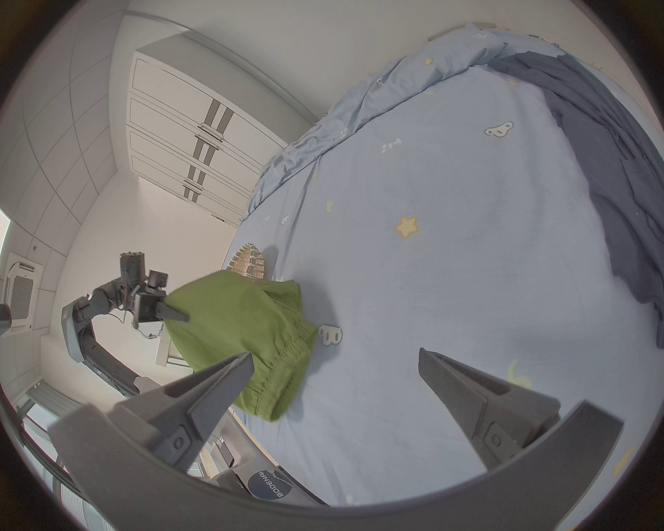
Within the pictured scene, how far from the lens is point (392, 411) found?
6.27 inches

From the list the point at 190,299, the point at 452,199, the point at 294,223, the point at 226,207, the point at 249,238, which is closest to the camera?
the point at 452,199

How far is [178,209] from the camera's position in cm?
188.8

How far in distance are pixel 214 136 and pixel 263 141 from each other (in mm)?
426

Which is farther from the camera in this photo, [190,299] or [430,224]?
[190,299]

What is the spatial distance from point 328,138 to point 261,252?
0.490 m

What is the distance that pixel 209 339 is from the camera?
0.245 metres

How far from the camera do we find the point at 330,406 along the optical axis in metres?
0.212

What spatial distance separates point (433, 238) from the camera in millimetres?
211

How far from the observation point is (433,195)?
23.2cm

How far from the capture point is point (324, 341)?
10.58 inches

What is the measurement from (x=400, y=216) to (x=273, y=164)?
85.9 cm

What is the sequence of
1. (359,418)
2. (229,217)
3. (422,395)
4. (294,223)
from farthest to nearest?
(229,217)
(294,223)
(359,418)
(422,395)

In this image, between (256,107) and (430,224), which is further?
(256,107)

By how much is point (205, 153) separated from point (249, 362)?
187.9 cm

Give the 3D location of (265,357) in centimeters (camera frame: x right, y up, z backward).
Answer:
(-9.3, -12.9, -22.8)

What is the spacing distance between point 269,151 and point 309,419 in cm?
157.3

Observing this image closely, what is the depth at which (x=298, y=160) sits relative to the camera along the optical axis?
2.369 ft

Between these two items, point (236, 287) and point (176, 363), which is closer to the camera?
point (236, 287)

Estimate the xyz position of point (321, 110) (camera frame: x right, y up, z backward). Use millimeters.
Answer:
(-92, 1381, -1278)

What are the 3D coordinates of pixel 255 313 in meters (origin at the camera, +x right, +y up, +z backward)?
(-0.113, -0.070, -0.250)

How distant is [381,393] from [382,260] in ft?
0.577

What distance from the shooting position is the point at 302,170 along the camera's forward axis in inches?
27.97
